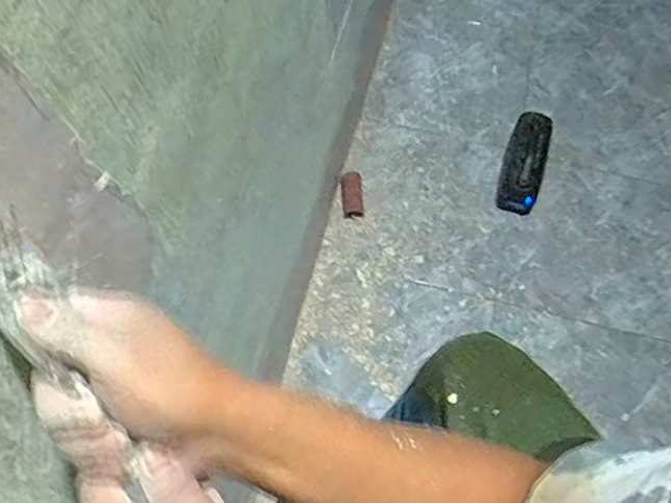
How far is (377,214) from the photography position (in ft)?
4.417

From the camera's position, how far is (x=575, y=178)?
4.450 feet

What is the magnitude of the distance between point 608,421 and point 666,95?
3.103ft

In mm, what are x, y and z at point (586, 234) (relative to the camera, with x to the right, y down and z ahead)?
(585, -40, 1311)

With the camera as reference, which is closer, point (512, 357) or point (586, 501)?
point (586, 501)

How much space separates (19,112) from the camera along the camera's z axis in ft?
0.956

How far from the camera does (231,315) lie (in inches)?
28.49

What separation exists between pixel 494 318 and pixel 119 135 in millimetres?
1010

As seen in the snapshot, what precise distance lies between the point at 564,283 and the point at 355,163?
55.4 cm

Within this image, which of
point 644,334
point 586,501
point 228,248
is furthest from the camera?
point 644,334

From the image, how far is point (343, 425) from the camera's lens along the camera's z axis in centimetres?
34.5

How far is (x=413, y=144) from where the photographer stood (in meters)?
1.430

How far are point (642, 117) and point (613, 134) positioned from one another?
124 mm

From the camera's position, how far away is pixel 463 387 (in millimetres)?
577

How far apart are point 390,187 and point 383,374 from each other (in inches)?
17.60

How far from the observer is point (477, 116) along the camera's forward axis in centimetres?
147.4

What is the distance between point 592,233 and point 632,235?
0.116 metres

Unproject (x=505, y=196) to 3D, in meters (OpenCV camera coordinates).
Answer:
(0.391, -0.126, 1.308)

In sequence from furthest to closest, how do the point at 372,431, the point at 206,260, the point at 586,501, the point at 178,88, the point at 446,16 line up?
the point at 446,16 → the point at 206,260 → the point at 178,88 → the point at 372,431 → the point at 586,501

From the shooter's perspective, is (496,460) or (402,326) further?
(402,326)

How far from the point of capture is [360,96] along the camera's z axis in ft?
4.573

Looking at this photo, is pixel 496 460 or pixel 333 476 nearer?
pixel 333 476

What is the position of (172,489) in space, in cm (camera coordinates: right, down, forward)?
(-8.3, 12.2, 30.4)
